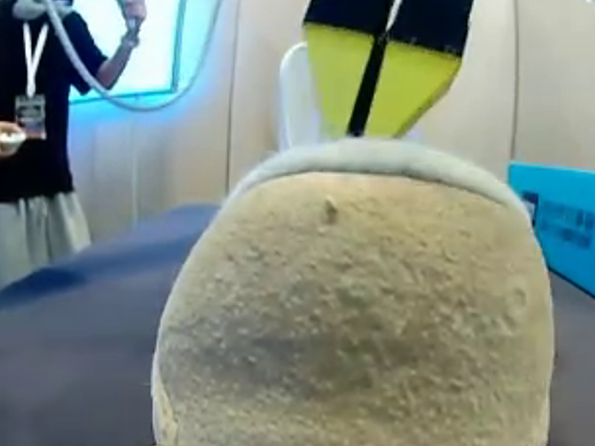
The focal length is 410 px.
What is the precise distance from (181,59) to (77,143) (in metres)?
0.696

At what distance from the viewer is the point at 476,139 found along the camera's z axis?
5.584 feet

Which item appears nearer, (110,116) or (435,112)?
(435,112)

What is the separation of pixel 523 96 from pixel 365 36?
199.5cm

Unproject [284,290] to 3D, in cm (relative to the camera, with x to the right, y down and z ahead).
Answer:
(-0.2, 0.9, 5.6)

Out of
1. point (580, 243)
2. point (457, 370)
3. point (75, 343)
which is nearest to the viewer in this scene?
point (457, 370)

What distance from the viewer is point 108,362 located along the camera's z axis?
8.80 inches

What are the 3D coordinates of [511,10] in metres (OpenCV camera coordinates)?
(1.008, -1.106, 1.654)

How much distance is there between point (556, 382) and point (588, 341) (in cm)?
9.2

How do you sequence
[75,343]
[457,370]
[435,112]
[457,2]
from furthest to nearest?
1. [435,112]
2. [75,343]
3. [457,2]
4. [457,370]

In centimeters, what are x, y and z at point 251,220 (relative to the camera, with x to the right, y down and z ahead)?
(-0.7, -0.1, 6.1)

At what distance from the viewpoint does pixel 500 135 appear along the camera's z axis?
5.682 feet

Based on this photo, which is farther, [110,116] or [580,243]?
[110,116]

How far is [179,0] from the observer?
1.762 meters

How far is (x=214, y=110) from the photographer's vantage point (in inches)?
77.69

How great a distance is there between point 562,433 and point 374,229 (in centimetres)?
18.9

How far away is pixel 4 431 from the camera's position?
14.7 cm

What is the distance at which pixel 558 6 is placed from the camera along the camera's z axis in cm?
153.0

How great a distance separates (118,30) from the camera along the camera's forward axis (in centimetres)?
176.4

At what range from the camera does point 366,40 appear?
101mm

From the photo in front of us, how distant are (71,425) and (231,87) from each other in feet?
6.467

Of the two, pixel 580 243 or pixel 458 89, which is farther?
pixel 458 89

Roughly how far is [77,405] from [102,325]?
0.351 feet
